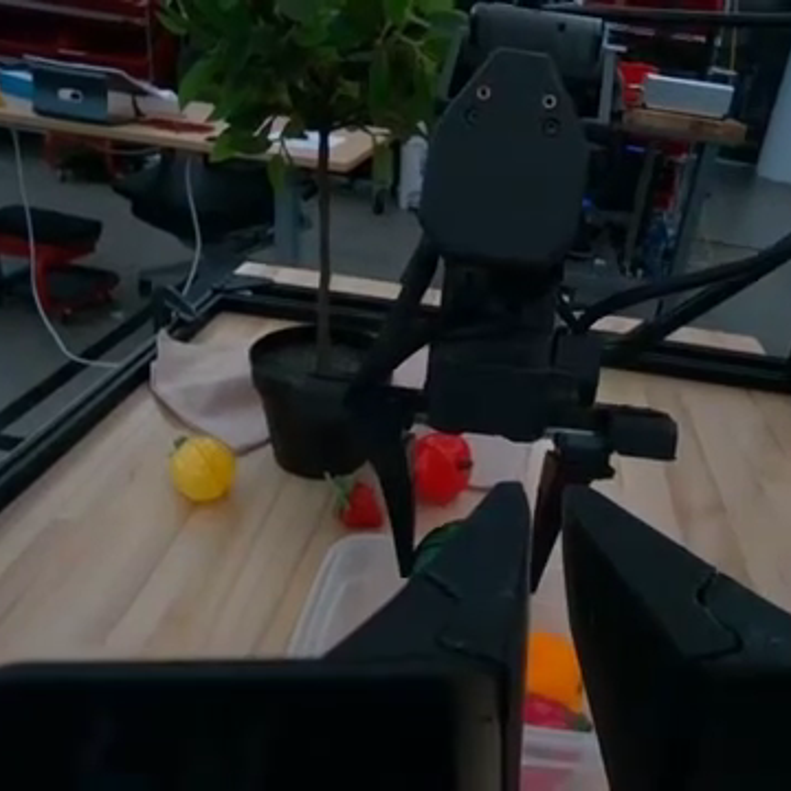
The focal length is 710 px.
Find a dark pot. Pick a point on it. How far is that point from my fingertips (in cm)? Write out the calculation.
Where the fingertips would meet: at (547, 527), depth ≈ 11.0 cm
Dark pot: at (317, 451), depth ≈ 58.8 cm
Forward = object depth − fingertip depth = 58.8 − 11.0 = 47.8 cm
Right of the fingertips ≈ -14.6 cm
Down from the fingertips ≈ 2.1 cm
Distance = √(forward² + right² + down²) = √(47.8² + (-14.6)² + 2.1²) = 50.0 cm
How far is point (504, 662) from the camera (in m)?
0.061
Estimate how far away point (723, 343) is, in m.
0.993
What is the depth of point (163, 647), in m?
0.435
